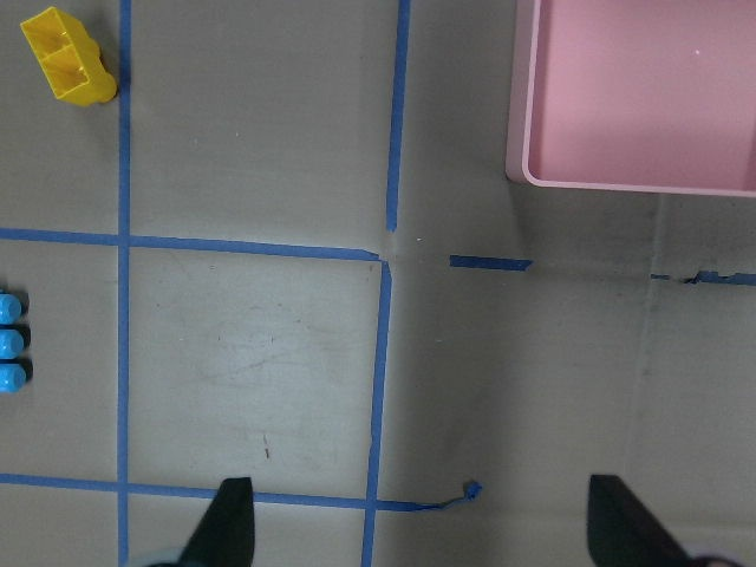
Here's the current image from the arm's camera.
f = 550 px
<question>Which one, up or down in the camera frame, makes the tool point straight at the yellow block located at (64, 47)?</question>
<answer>up</answer>
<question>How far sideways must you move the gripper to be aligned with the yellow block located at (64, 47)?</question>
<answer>26.1 cm left</answer>
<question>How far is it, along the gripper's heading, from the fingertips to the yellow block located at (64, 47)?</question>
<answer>approx. 28.8 cm</answer>
